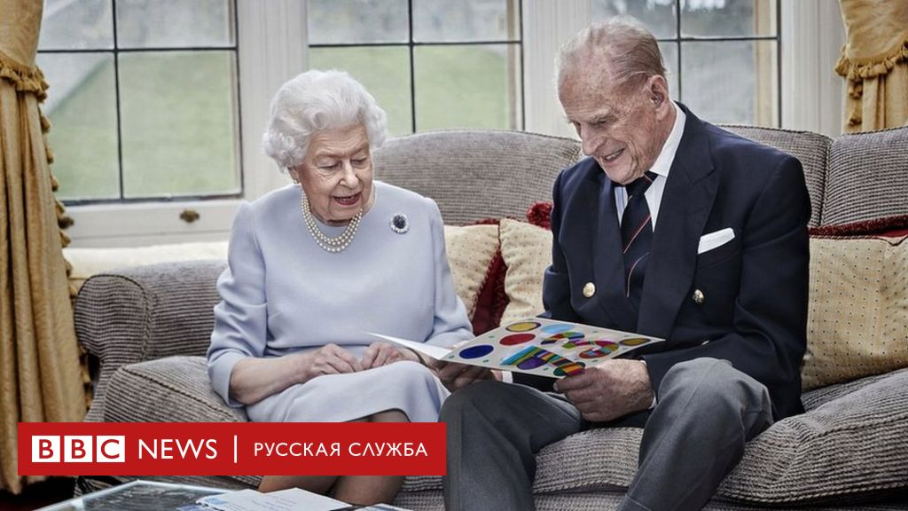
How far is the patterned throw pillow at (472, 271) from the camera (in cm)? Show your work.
Endpoints: (466, 225), (470, 318)
Physical span: about 22.0 cm
Span in pixels = sqrt((470 - 466)^2 + (318 - 225)^2) = 93 px
Focal length: about 1100 px
Depth = focal length * physical span / span in pixels = 1100 * 22.0 / 93 = 260.2 cm
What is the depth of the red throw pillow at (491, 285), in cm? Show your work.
Endpoints: (494, 218), (489, 330)
Physical span: about 26.4 cm
Span in pixels = sqrt((494 - 489)^2 + (330 - 218)^2) = 112 px
Depth = focal length * physical span / span in pixels = 1100 * 26.4 / 112 = 259.3 cm
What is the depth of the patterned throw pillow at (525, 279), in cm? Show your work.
Endpoints: (525, 222), (527, 318)
Physical span: about 22.2 cm
Span in pixels = sqrt((527 - 525)^2 + (318 - 222)^2) = 96 px
Depth = focal length * physical span / span in pixels = 1100 * 22.2 / 96 = 254.4 cm
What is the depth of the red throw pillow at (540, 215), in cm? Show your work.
Endpoints: (543, 201), (543, 228)
Physical span: about 6.3 cm
Span in pixels = 228 - 201 = 27 px
Depth = focal length * physical span / span in pixels = 1100 * 6.3 / 27 = 256.7 cm
